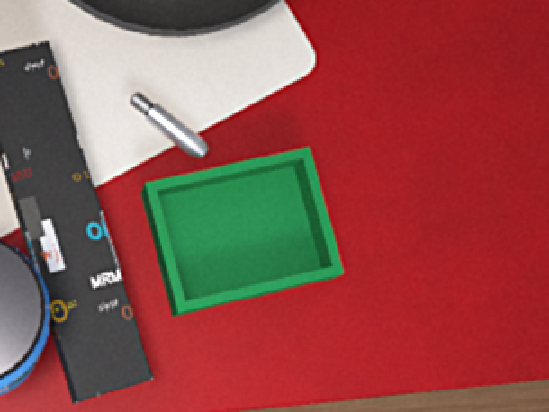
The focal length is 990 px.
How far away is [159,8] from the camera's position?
599 millimetres

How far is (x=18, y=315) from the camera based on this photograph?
1.383 ft

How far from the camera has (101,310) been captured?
1.720 feet

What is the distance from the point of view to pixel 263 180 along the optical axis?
0.602 metres

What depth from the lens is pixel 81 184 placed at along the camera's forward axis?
536 millimetres

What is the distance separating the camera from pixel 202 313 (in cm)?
57.8

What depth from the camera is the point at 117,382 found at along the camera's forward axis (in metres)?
0.518

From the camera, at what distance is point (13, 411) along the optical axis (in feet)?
1.764

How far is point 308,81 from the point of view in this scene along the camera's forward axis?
0.627m
